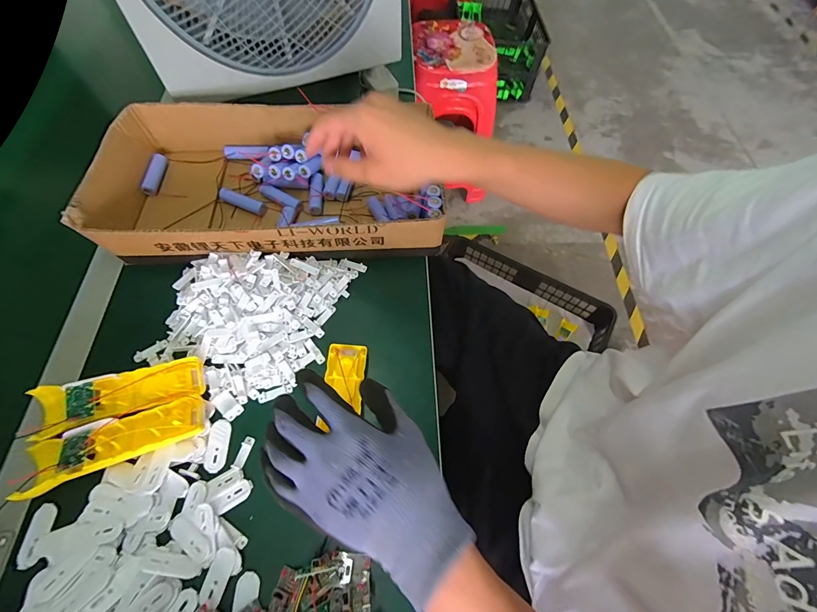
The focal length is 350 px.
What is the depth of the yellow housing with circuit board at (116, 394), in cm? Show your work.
Edge pixels: (43, 412), (204, 378)
Real size: about 16.9 cm
Size in the image = sqrt((204 - 43)^2 + (412 - 378)^2) = 165 px
Depth = focal length * real size / size in the image = 350 * 16.9 / 165 = 35.8 cm
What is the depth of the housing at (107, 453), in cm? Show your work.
Edge pixels: (8, 496), (205, 419)
Real size: about 20.4 cm
Size in the image = sqrt((205 - 8)^2 + (496 - 419)^2) = 212 px
Depth = focal length * real size / size in the image = 350 * 20.4 / 212 = 33.7 cm
